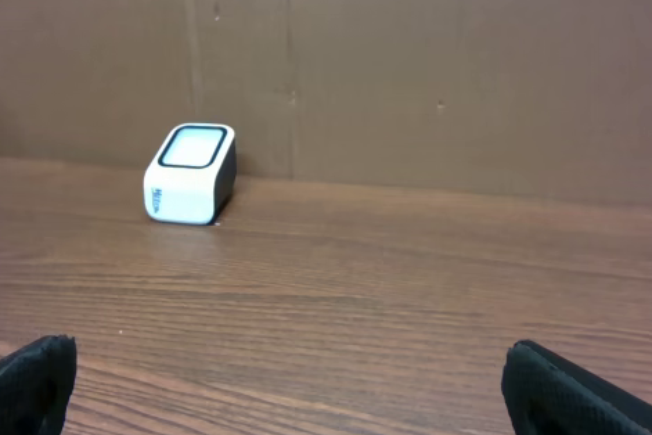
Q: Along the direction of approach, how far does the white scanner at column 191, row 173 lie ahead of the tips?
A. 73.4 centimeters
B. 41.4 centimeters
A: B
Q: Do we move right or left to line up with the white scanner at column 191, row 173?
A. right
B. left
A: B
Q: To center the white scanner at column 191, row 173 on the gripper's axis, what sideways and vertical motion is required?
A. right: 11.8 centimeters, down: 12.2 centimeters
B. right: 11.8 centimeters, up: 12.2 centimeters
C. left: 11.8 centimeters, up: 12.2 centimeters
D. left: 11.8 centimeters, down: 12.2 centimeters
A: D
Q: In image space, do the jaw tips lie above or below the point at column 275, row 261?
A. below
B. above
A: A
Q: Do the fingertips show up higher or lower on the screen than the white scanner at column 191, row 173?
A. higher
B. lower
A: B
